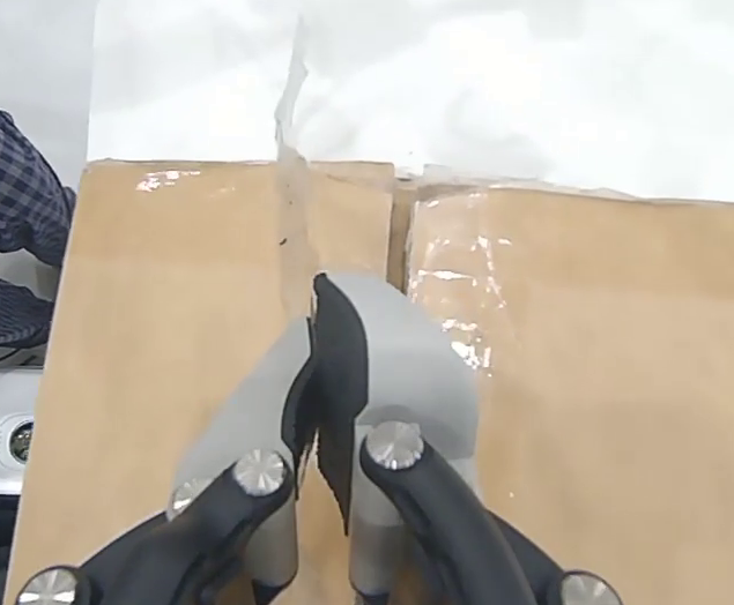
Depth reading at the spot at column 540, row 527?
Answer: The photo places the spot at column 540, row 527 at a depth of 15.2 centimetres.
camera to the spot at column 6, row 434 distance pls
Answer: Seen from the camera, the spot at column 6, row 434 lies at a depth of 60.3 centimetres.
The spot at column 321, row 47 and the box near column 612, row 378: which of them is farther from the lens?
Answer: Depth comparison of the spot at column 321, row 47 and the box near column 612, row 378: the farther is the spot at column 321, row 47.
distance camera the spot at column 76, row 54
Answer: Looking through the camera, the spot at column 76, row 54 is about 107.7 centimetres away.
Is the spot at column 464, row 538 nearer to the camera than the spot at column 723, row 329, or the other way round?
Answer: When the spot at column 723, row 329 and the spot at column 464, row 538 are compared by distance to the camera, the closer is the spot at column 464, row 538.
